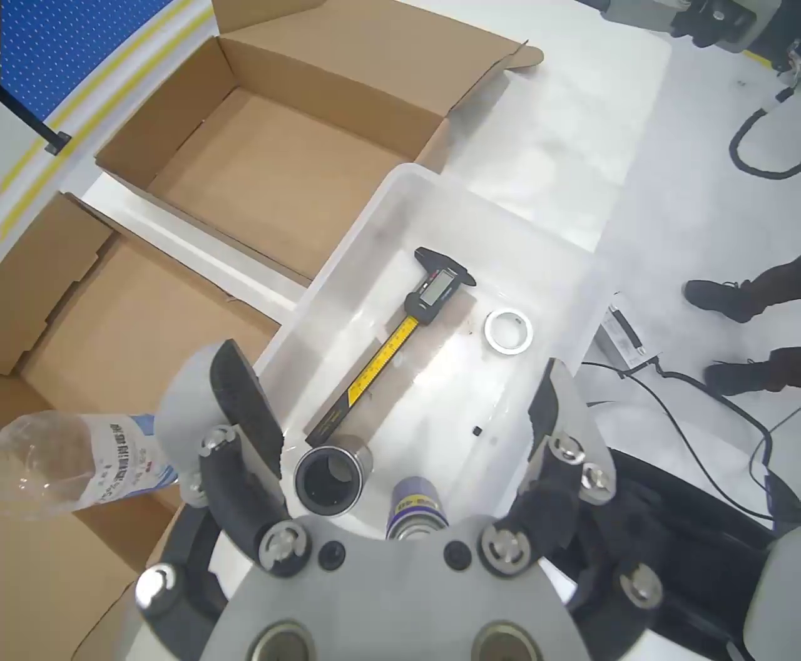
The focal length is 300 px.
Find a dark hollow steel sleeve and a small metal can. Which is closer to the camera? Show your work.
Dark hollow steel sleeve: at (332, 477), depth ≈ 24.1 cm
Small metal can: at (418, 507), depth ≈ 19.7 cm
Depths: 19.7 < 24.1
Answer: small metal can
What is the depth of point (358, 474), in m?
0.218
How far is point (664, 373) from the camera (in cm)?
95.5
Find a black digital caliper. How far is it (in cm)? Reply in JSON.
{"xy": [402, 338], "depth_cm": 29.9}
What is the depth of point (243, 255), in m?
0.334
